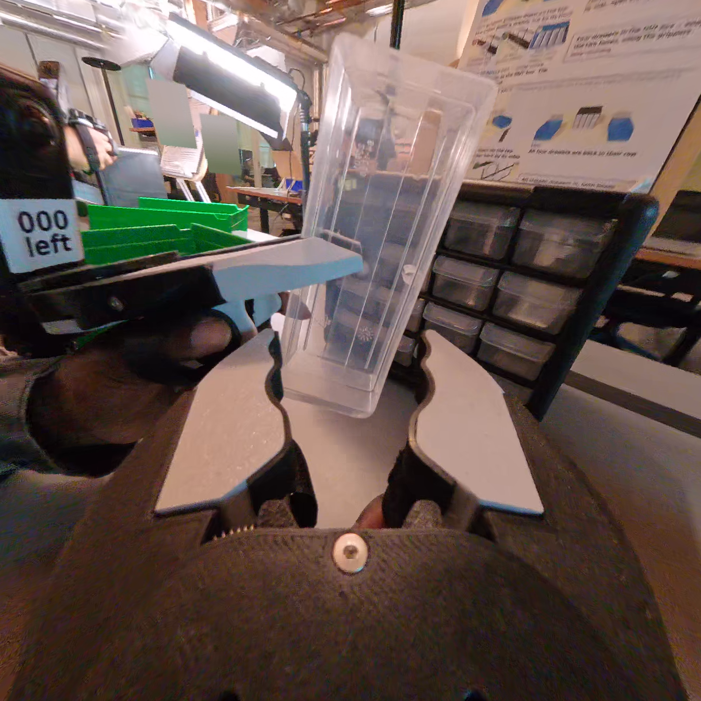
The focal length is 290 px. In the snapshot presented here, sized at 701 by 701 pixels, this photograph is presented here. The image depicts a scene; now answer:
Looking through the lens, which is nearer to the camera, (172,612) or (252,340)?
(172,612)

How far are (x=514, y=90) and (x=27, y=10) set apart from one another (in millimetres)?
7111

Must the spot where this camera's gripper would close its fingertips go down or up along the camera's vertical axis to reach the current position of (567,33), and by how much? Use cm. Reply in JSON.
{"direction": "up", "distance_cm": 37.3}

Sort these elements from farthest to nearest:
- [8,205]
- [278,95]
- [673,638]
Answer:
[278,95] > [673,638] > [8,205]

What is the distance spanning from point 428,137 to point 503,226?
152mm

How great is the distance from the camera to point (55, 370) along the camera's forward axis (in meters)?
0.144

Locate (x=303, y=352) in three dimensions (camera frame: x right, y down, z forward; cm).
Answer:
(-2.4, 0.1, 14.8)

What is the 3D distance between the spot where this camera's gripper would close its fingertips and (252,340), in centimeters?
4.8

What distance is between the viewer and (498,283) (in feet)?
0.804

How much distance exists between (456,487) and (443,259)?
245 millimetres

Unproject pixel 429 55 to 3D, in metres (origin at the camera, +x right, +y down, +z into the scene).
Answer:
(1.071, -4.020, 4.005)

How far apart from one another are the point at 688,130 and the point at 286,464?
1.650 feet

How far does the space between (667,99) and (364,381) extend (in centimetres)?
45.9

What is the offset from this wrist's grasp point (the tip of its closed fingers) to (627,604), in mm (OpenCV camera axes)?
(45, 49, -97)

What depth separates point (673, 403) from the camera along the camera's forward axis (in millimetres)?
368

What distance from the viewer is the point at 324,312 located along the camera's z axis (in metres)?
0.138

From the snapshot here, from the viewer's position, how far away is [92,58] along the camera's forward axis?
12.642 feet

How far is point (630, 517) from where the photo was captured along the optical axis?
231mm

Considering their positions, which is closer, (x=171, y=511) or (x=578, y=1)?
(x=171, y=511)

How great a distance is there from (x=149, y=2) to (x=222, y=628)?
254.92 inches

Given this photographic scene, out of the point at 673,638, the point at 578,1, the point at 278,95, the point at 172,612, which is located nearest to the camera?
the point at 172,612

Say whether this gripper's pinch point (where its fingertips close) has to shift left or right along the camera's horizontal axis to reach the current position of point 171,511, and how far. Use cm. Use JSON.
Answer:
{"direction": "left", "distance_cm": 3.6}

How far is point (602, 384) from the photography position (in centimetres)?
39.2

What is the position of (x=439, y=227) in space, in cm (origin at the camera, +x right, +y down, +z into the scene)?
(3.5, -4.8, 11.5)

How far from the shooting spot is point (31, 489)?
0.210 meters

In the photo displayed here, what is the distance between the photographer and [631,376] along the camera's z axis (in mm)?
418
